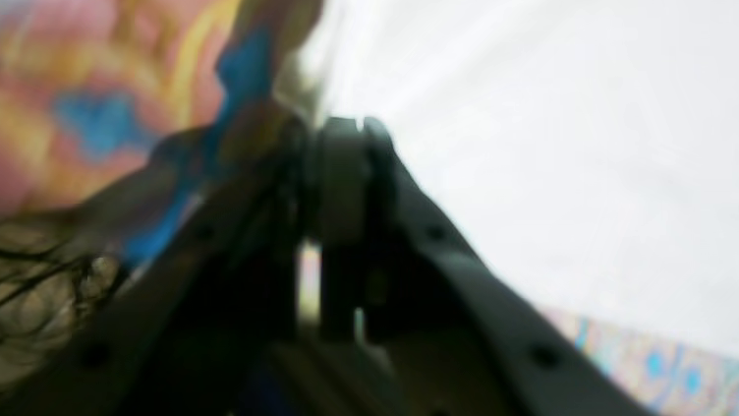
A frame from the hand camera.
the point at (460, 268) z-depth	7.9 centimetres
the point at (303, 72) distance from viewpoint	11.2 centimetres
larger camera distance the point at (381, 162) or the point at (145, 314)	the point at (381, 162)
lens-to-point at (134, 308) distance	7.0 centimetres
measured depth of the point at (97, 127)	10.6 centimetres
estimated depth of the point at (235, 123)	11.4 centimetres
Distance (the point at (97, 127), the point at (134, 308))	5.4 centimetres
